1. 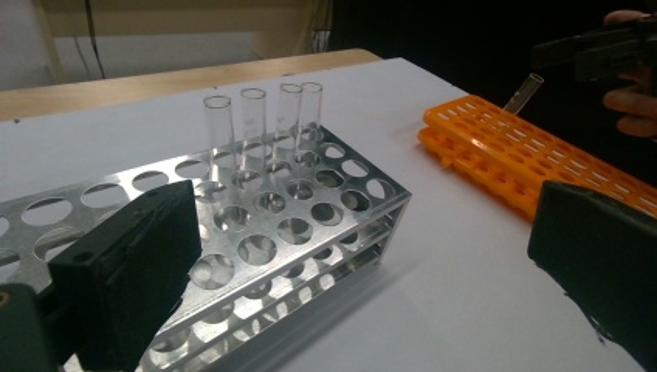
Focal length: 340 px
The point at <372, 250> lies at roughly 25 cm from the camera.
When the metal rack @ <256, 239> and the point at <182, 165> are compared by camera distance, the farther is the point at <182, 165>.
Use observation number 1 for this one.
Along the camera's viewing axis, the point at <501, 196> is 36 cm out.
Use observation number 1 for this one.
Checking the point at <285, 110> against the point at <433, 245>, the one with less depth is the point at <285, 110>.
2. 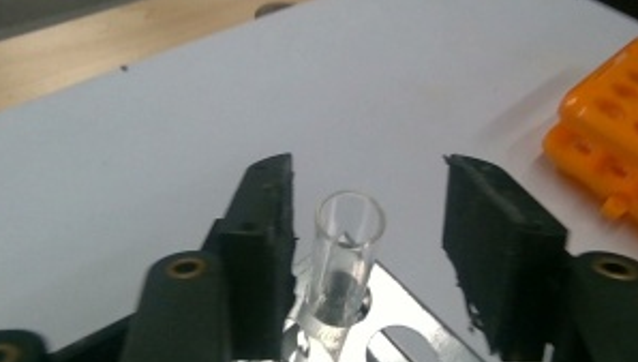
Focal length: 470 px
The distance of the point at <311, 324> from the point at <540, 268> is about 6 cm.
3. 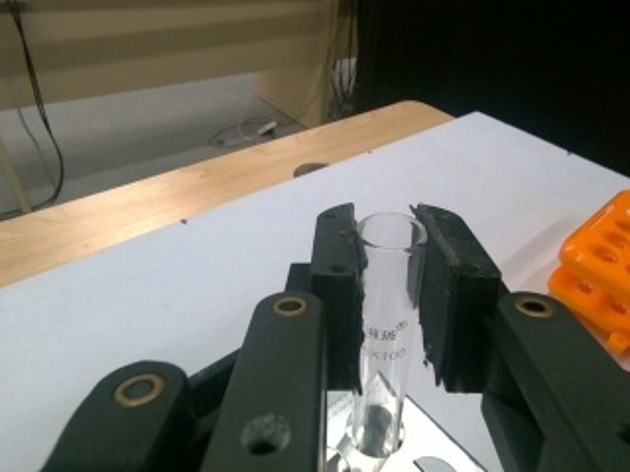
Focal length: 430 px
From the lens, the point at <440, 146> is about 45 cm away.
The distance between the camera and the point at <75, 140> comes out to 175 cm.
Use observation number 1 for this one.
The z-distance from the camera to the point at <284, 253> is 17 cm.
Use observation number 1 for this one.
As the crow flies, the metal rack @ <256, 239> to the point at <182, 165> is 7 cm.
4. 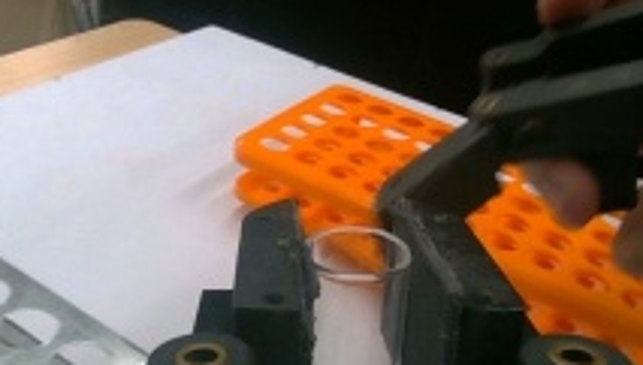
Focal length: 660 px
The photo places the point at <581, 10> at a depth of 20 cm.
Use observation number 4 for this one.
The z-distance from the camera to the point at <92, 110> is 48 cm.
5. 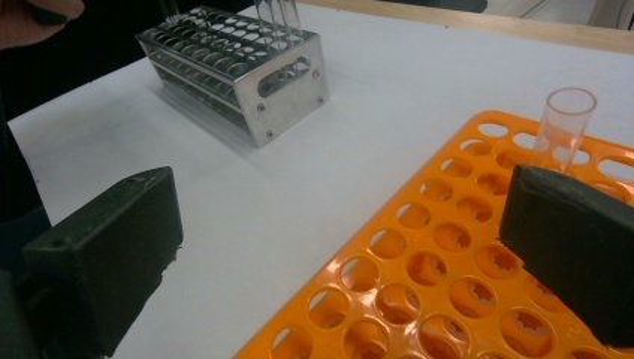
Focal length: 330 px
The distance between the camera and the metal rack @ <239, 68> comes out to 29 cm.
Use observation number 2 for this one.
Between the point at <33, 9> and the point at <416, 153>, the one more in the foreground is the point at <416, 153>.
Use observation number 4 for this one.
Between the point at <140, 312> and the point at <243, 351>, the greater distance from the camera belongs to the point at <140, 312>.
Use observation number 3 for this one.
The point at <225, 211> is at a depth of 34 cm.
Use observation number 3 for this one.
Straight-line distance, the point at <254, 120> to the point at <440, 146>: 165 cm.
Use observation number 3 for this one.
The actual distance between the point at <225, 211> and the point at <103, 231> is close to 10 cm.
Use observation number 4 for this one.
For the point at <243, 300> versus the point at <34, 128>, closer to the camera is the point at <243, 300>.
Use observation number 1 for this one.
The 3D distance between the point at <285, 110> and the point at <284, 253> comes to 10 cm.
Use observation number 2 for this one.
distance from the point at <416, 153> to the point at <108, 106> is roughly 18 cm
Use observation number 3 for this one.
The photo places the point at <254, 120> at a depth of 199 cm.
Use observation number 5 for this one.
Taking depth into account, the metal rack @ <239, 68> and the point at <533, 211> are 27 cm apart.
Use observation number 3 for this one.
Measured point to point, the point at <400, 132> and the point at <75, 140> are 163 cm apart.
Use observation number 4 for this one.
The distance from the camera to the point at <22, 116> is 46 cm.
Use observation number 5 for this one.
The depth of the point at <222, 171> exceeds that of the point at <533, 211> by 23 cm.
